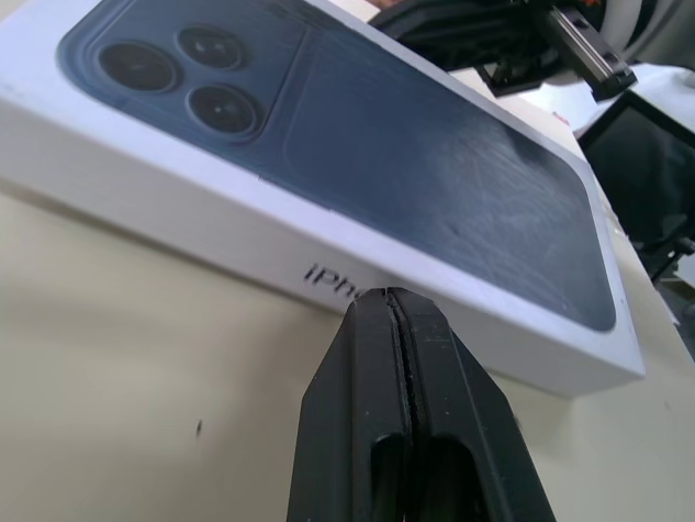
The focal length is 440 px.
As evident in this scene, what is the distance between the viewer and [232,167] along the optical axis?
0.295ft

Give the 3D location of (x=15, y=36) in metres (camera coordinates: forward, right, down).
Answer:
(0.084, -0.065, -0.044)

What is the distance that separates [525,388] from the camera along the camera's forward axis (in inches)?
5.53

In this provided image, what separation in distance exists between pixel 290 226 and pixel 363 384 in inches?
1.61

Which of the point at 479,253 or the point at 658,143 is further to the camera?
the point at 658,143

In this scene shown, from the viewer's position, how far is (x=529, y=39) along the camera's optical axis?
17.0 centimetres

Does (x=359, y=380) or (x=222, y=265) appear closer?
(x=359, y=380)

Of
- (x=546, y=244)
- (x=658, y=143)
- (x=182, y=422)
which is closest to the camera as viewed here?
(x=182, y=422)

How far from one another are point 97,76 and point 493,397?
96 millimetres

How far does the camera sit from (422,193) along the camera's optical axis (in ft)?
0.380

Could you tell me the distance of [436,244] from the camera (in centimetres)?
10.6

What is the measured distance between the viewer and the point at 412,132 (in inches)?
5.15

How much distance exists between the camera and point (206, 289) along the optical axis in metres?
0.108

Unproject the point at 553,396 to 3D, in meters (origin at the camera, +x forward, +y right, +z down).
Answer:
(0.149, 0.071, 0.047)

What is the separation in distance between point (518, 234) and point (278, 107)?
77mm

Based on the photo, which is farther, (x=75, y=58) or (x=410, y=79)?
(x=410, y=79)

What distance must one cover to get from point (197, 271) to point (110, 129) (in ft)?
0.130

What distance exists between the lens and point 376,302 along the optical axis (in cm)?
8.1

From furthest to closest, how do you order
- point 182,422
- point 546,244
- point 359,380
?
point 546,244
point 182,422
point 359,380

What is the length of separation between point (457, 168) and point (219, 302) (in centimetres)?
8.0

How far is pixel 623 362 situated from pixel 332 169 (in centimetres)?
9.6

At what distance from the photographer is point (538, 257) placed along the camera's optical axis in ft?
0.418

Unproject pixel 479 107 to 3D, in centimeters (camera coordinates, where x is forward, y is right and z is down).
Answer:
(16.9, 5.2, -6.0)
